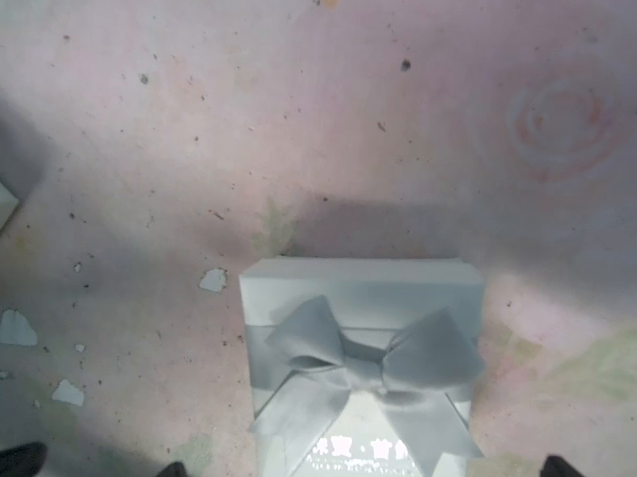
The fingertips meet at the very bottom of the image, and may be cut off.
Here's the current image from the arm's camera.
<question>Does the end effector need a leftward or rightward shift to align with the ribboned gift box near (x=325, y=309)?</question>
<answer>left</answer>
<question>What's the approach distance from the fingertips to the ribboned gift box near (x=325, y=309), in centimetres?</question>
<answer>3.3</answer>
